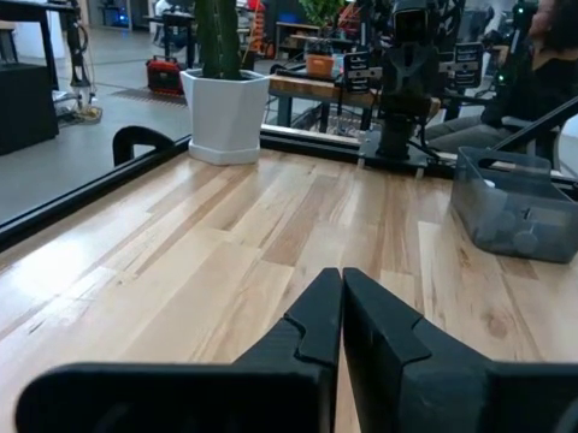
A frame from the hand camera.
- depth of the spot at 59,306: 13 in
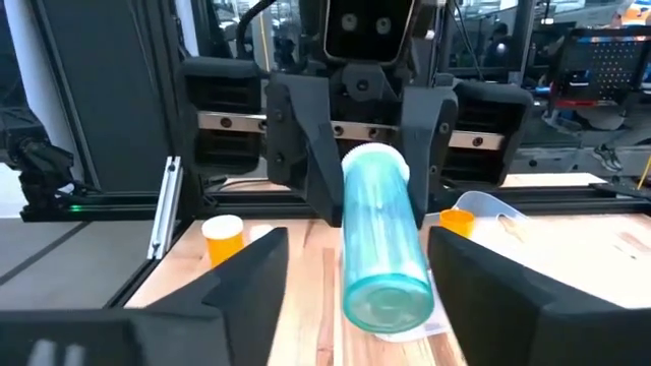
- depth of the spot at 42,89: 81 in
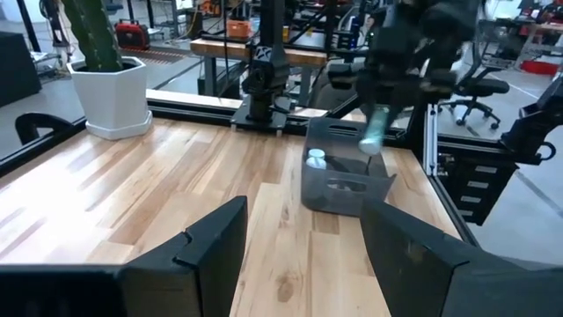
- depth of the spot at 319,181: 17 in
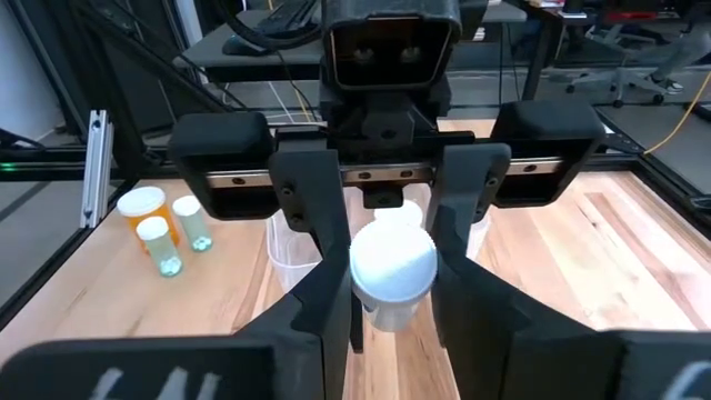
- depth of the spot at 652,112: 107 in
